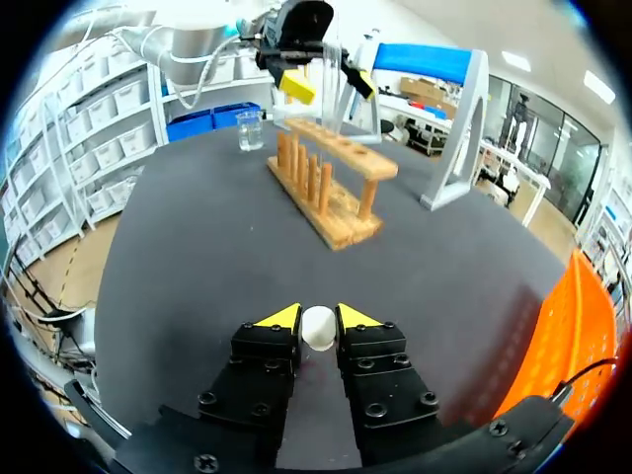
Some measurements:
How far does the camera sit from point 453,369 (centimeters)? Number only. 11.8
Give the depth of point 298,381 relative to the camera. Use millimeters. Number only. 121
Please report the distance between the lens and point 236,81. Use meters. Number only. 1.294
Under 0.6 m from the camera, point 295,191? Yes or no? yes
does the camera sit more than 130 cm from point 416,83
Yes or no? yes
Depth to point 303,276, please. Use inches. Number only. 7.6
